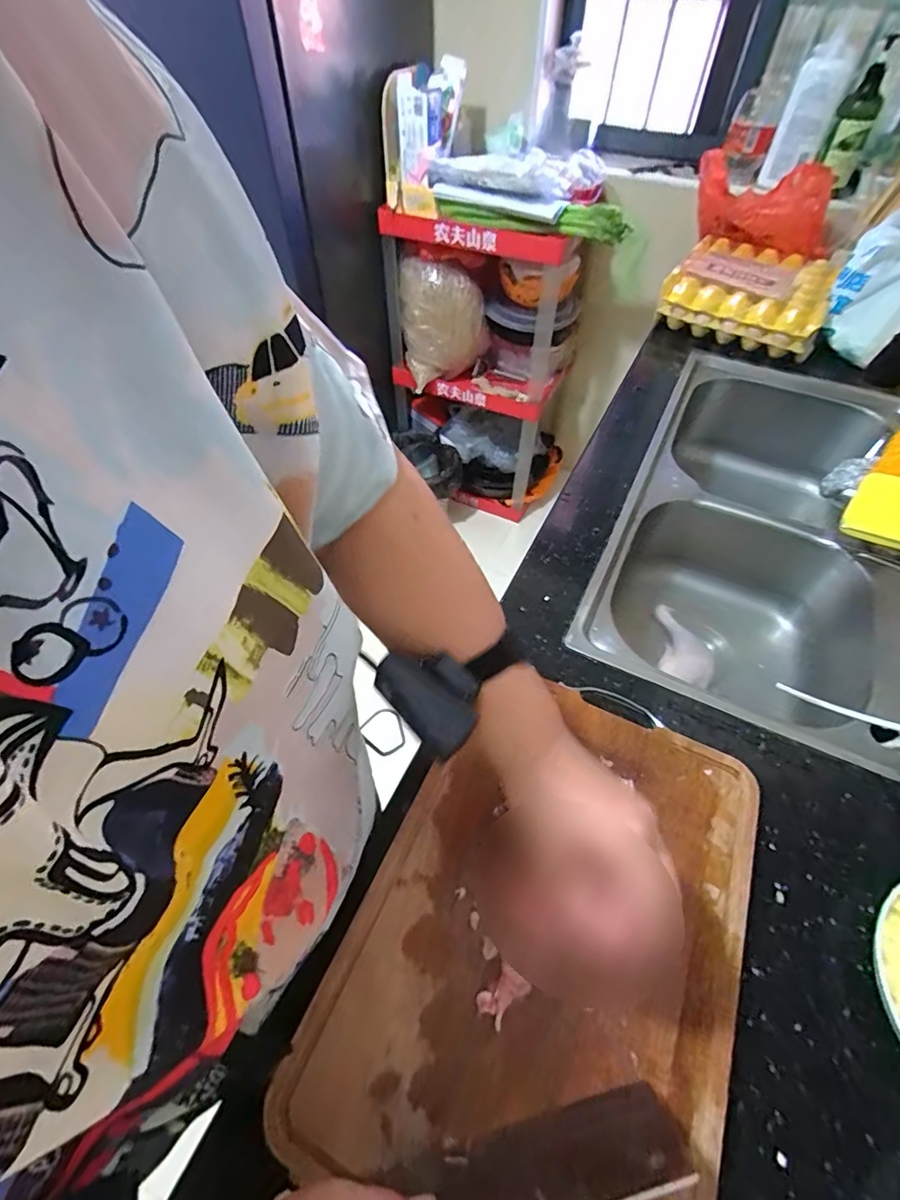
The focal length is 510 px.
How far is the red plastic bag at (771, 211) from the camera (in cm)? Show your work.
Edge pixels: (697, 194), (826, 214)
Real span ≈ 27.4 cm
Apparent span = √((826 − 697)² + (214 − 194)²) = 131 px
Distance = focal length × real span / apparent span = 510 × 27.4 / 131 = 106.7 cm
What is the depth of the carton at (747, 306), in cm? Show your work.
Edge pixels: (667, 275), (827, 315)
Real span ≈ 34.1 cm
Apparent span = √((827 − 667)² + (315 − 275)²) = 165 px
Distance = focal length × real span / apparent span = 510 × 34.1 / 165 = 105.4 cm
